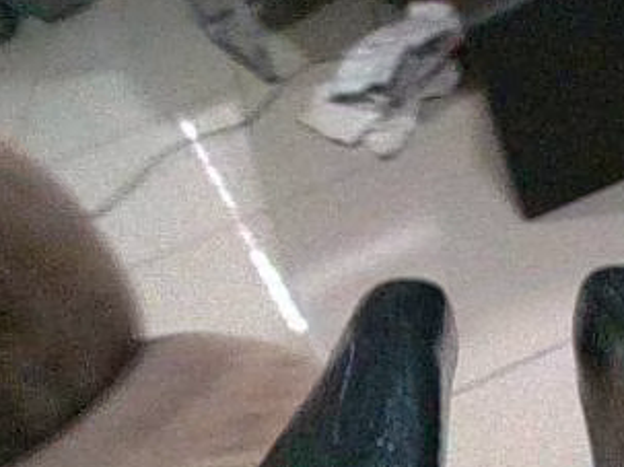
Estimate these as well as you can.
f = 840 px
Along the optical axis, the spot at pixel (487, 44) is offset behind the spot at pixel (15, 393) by 37 cm.
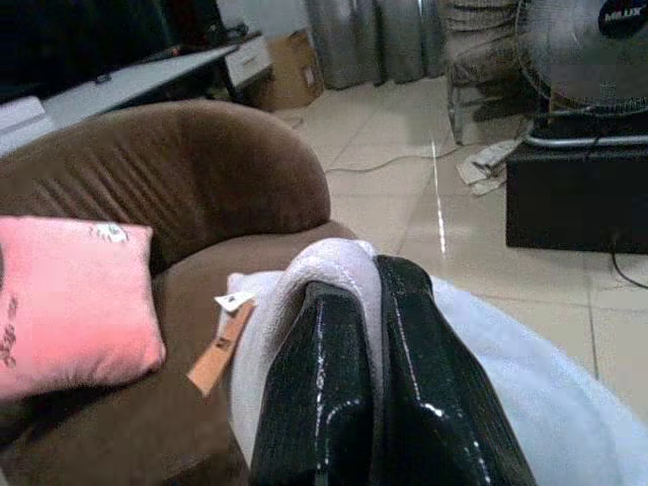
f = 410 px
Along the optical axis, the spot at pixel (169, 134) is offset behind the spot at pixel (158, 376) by 27 cm.
